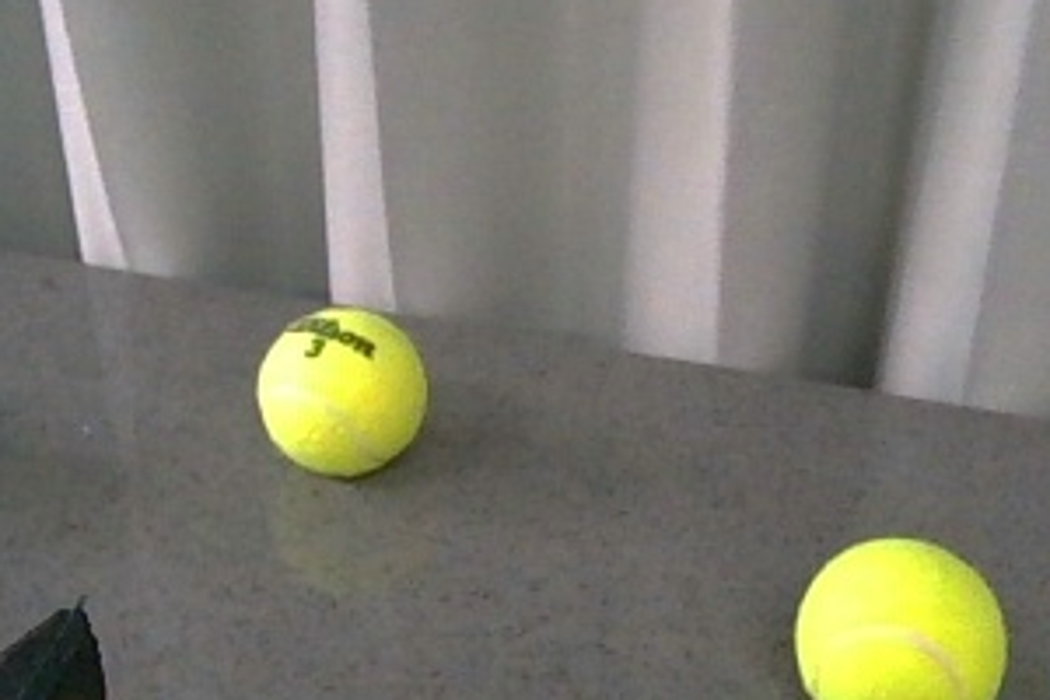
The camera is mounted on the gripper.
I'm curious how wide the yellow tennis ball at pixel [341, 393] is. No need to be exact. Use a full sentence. Side to side, the width of the yellow tennis ball at pixel [341, 393] is about 7 cm.
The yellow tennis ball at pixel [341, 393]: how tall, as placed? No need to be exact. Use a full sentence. The yellow tennis ball at pixel [341, 393] stands 7 cm high.
